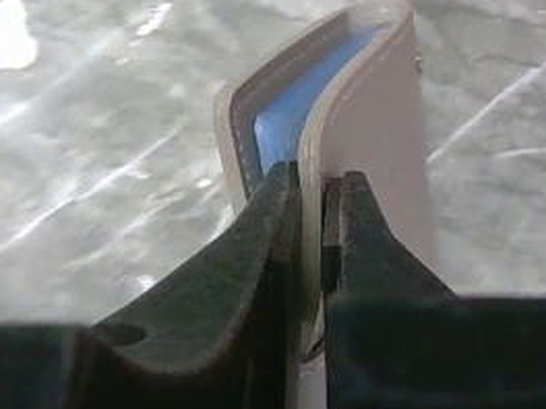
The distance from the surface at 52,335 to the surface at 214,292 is 6 cm.
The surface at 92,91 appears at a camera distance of 22 cm.
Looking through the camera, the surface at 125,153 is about 23 cm away.
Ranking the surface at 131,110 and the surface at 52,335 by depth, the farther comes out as the surface at 131,110.
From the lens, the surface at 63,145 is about 23 cm away.
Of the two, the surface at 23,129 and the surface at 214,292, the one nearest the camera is the surface at 214,292.
